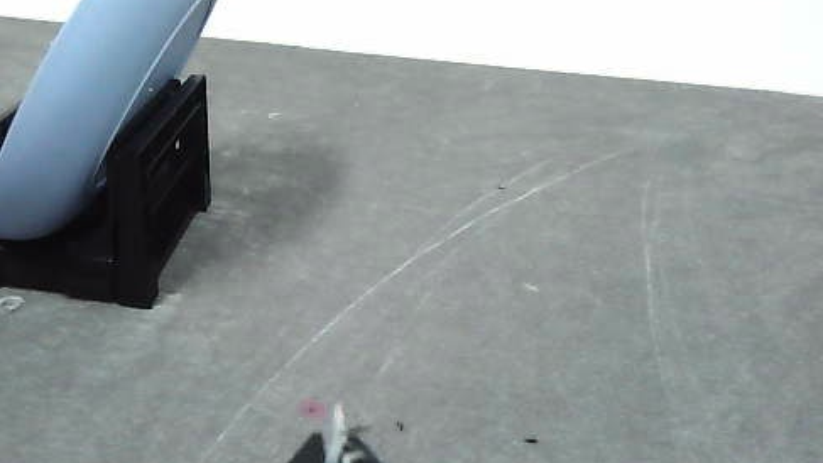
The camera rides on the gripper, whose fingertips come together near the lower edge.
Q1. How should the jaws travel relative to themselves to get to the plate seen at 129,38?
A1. It needs 8.0 cm left, 6.2 cm up and 20.2 cm forward.

